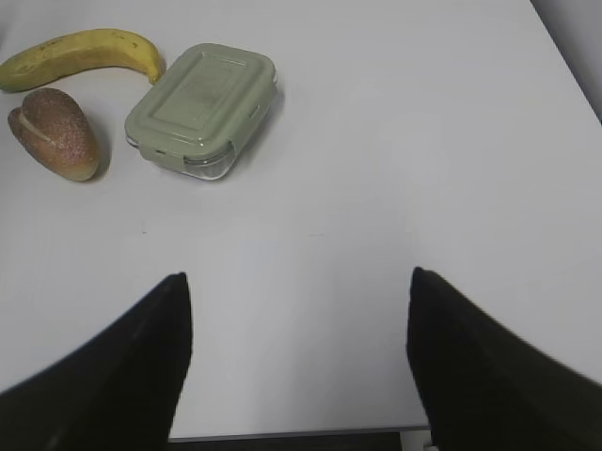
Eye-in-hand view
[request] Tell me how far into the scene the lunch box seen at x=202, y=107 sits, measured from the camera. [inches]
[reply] 15.9
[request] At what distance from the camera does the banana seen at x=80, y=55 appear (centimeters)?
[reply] 51.6
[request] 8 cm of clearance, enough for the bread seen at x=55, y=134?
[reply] Yes.
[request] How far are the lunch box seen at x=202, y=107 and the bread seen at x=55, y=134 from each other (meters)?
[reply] 0.130
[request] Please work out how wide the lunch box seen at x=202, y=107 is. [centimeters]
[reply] 10.2
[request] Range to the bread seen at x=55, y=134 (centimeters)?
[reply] 40.6
